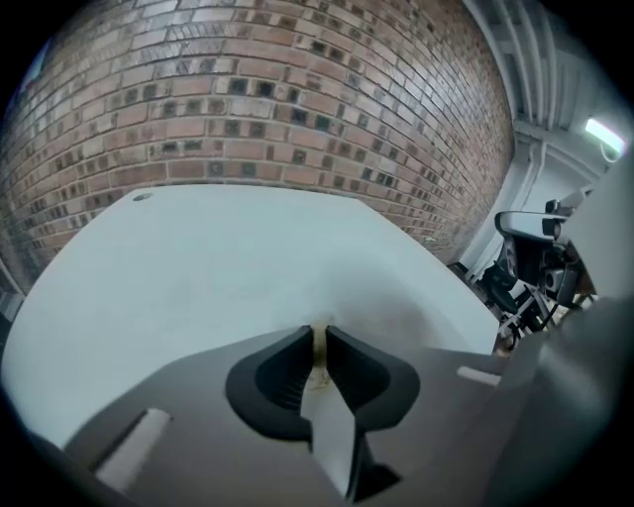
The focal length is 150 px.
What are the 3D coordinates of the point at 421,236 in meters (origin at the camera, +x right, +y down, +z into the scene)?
(0.817, -0.129, 1.018)

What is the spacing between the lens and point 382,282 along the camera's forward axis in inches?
7.92

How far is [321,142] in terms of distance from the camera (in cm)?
42.0

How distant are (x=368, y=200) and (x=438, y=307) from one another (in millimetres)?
556

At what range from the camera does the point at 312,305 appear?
0.150 m

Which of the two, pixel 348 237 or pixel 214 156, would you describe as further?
pixel 214 156

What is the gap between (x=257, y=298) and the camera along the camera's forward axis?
141mm

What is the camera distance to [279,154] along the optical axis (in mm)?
405

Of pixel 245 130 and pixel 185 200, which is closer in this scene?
pixel 185 200

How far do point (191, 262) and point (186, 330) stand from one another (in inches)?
3.42

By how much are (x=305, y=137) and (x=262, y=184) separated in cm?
20.4

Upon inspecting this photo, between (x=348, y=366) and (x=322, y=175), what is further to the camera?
(x=322, y=175)

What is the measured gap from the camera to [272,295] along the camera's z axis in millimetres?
149

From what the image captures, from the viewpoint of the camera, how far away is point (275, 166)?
42.4 centimetres

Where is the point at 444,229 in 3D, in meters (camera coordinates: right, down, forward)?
(1.184, -0.217, 1.127)

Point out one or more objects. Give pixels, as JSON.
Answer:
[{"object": "thin tissue", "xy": [317, 355]}]

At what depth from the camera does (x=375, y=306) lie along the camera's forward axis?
165 millimetres

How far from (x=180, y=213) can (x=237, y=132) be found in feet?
0.925
